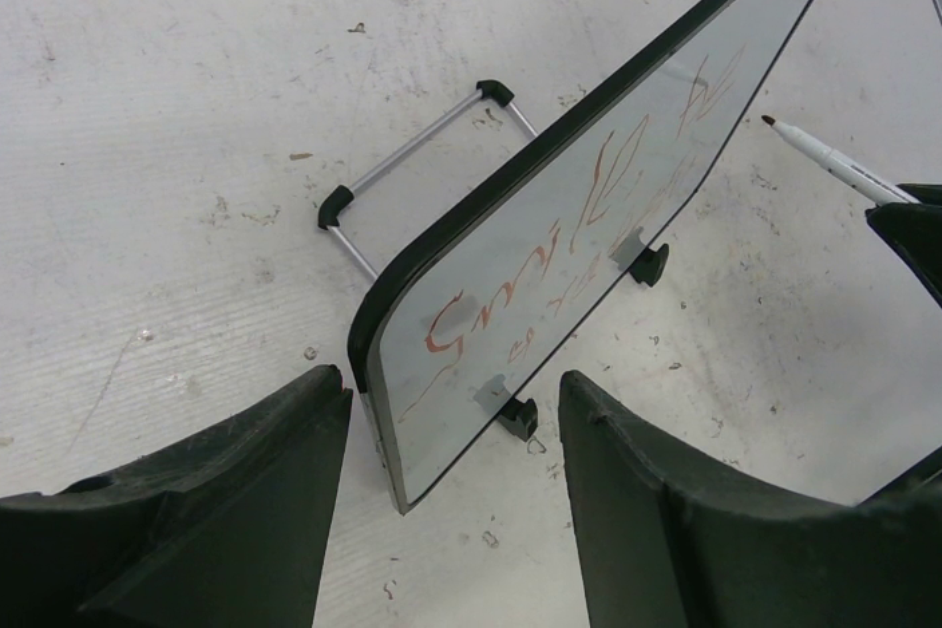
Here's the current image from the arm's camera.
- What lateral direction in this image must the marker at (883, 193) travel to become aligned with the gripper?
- left
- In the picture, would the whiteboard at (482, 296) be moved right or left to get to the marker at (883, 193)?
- right
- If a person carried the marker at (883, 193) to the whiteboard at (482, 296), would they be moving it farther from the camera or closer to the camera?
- closer
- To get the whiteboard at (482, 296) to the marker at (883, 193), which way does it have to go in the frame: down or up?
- up
